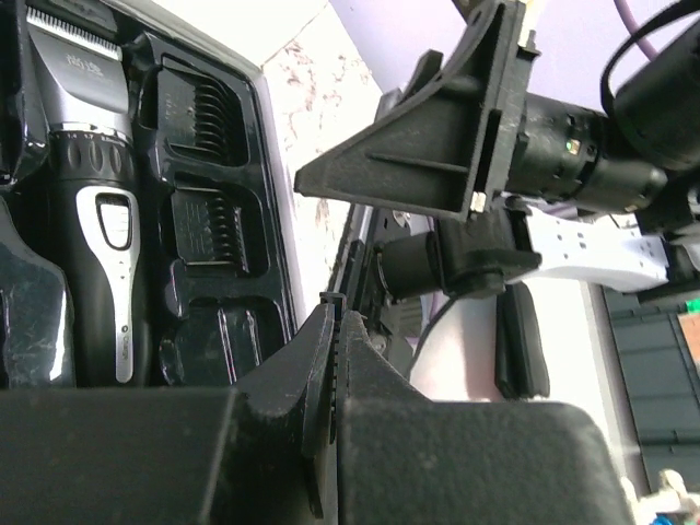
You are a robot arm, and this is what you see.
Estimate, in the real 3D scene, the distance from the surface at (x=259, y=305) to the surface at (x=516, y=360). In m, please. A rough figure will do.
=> It comes to 0.58 m.
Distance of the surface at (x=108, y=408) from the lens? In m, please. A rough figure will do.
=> 0.03 m.
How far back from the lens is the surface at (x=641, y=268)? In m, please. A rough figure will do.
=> I'd estimate 0.43 m.
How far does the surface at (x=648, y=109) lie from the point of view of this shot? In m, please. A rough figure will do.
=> Looks like 0.20 m.
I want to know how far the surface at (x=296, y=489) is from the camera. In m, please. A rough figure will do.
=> Looks like 0.06 m.
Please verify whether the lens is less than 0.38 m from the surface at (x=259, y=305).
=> Yes
